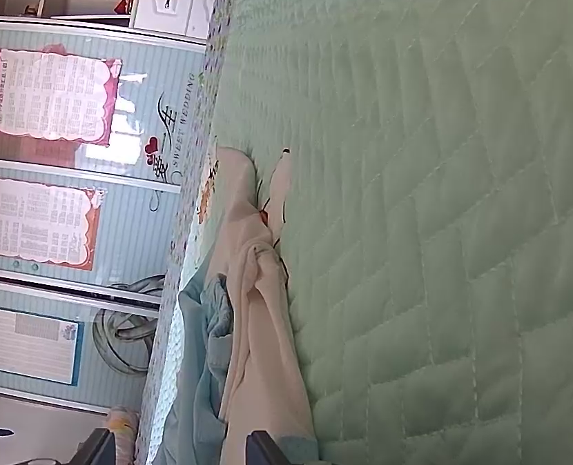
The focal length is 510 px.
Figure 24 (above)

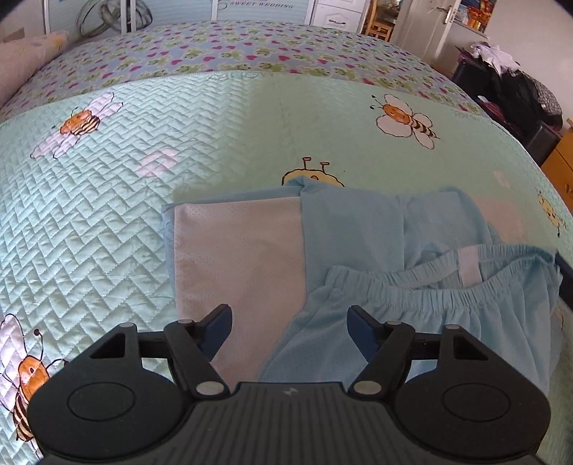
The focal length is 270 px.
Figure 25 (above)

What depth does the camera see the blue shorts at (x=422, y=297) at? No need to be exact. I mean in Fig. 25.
around 0.2 m
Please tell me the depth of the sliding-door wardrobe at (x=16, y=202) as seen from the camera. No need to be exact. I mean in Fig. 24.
around 2.3 m
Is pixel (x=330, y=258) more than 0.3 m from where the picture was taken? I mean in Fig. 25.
no
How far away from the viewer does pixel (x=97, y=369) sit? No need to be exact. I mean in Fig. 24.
around 2.7 m
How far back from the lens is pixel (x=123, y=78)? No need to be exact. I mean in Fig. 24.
around 2.2 m
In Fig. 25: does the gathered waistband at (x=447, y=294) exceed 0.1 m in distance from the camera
yes
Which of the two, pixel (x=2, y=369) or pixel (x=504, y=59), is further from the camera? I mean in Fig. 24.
pixel (x=2, y=369)
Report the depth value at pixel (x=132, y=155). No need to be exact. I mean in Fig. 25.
around 0.3 m
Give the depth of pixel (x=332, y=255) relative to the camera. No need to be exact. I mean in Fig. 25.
around 0.2 m
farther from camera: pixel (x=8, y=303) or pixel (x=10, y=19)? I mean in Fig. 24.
pixel (x=8, y=303)
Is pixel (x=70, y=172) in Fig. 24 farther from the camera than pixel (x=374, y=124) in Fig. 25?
yes
